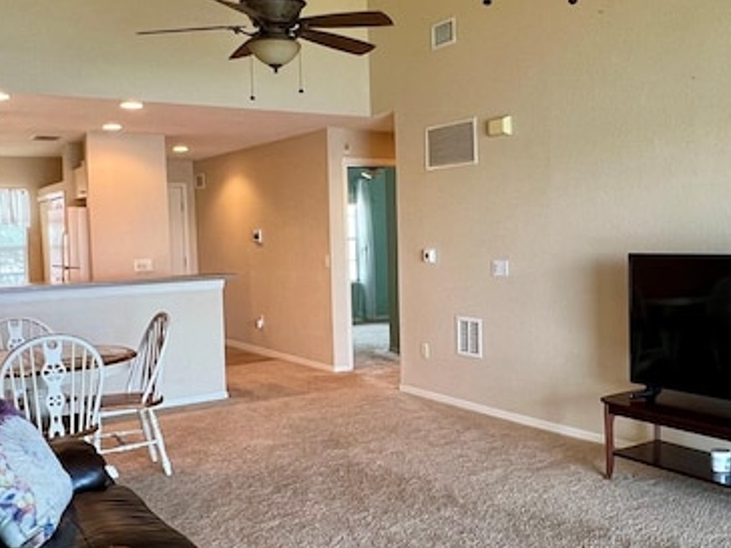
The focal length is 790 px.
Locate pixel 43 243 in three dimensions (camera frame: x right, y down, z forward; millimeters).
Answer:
(-4377, -408, 11229)

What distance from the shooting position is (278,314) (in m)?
8.87

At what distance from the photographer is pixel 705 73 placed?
4162 millimetres

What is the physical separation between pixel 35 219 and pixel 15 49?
6124 mm

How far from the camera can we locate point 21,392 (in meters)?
4.29

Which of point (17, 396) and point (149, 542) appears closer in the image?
point (149, 542)

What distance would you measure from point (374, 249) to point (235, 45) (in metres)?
5.04

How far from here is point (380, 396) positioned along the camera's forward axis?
6705mm

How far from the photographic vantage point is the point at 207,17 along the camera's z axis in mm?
6250

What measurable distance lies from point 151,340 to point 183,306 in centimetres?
193

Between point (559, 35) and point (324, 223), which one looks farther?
point (324, 223)

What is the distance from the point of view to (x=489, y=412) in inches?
234

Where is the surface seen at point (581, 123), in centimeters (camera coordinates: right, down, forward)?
(139, -97, 496)

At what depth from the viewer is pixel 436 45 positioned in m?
6.18

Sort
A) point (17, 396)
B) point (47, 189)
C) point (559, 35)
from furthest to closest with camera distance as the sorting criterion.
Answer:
point (47, 189)
point (559, 35)
point (17, 396)

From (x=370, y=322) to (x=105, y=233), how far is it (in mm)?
4482

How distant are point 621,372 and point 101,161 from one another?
5436mm

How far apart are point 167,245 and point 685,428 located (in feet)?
19.0

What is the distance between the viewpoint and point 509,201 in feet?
18.3

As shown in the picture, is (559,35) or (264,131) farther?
(264,131)

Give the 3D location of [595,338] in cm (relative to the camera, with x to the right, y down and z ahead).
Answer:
(150, 42, 500)

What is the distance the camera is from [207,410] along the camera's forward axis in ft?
21.1

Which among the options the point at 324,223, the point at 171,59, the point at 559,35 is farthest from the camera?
the point at 324,223
